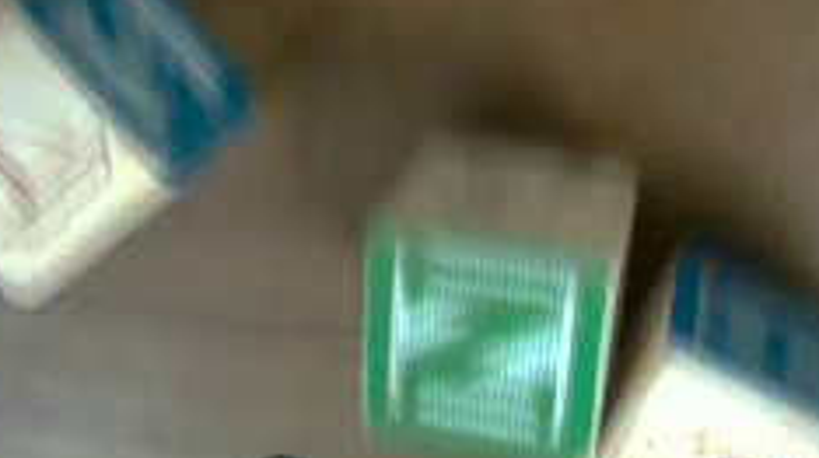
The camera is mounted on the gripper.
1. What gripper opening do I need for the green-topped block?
30 mm
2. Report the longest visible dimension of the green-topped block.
44 mm
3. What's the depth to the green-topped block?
141 mm
